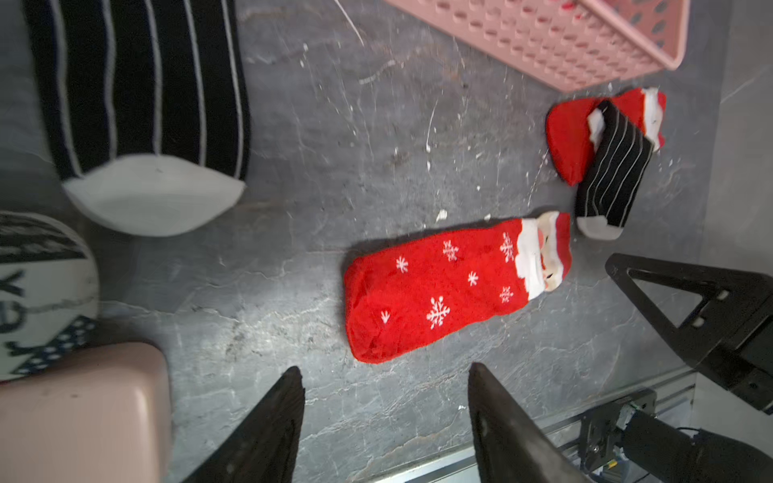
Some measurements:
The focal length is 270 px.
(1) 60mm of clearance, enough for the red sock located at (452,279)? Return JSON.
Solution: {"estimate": false}
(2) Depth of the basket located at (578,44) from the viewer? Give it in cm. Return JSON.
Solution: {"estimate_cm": 20.2}
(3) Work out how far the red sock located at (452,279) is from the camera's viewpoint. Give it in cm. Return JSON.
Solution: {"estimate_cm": 21.5}
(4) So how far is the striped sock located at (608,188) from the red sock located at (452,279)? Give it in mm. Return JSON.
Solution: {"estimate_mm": 241}
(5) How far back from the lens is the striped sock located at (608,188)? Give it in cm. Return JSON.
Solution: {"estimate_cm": 31.2}
